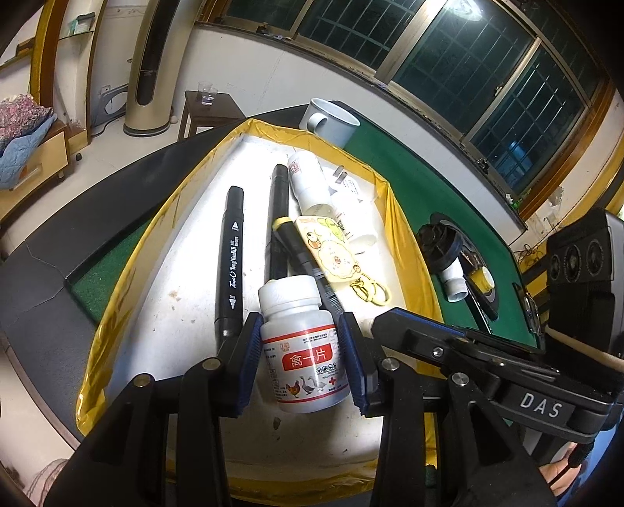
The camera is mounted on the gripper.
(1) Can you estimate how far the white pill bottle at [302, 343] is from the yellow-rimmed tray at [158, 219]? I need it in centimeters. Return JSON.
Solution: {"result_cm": 8.7}
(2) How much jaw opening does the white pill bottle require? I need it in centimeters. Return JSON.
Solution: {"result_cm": 3.4}
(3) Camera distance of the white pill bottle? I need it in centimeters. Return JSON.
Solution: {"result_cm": 9.3}
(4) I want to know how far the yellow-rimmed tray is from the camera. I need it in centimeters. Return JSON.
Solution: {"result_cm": 9.9}
